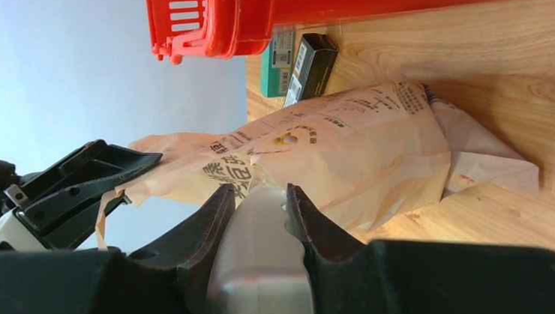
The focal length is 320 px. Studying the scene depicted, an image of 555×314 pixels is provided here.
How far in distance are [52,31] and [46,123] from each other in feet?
0.70

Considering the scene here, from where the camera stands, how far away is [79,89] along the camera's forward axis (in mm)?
743

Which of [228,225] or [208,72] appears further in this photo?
[208,72]

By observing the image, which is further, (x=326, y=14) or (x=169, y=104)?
(x=169, y=104)

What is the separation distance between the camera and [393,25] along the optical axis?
355 millimetres

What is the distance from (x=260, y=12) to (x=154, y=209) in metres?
0.91

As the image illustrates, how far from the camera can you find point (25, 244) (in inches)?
10.50

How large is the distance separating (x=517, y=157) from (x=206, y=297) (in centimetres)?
26.6

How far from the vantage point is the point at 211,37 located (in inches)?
4.48

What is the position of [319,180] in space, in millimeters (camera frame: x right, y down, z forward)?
(28, 17, 226)

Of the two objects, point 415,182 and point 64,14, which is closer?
point 415,182

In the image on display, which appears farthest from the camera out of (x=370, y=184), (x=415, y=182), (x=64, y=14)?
(x=64, y=14)

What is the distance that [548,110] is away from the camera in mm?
236

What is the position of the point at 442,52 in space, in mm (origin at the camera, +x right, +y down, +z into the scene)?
(153, -97, 305)

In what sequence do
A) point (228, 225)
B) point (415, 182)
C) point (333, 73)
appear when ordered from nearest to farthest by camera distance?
1. point (228, 225)
2. point (415, 182)
3. point (333, 73)

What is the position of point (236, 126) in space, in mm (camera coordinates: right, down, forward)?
(-120, -90, 929)

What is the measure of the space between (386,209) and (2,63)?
2.762ft

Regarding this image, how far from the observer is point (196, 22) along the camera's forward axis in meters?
0.49

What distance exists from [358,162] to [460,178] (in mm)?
99

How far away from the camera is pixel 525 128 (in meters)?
0.25

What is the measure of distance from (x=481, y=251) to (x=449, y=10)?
321mm

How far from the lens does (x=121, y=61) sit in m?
0.76

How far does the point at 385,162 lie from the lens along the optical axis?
0.814 feet
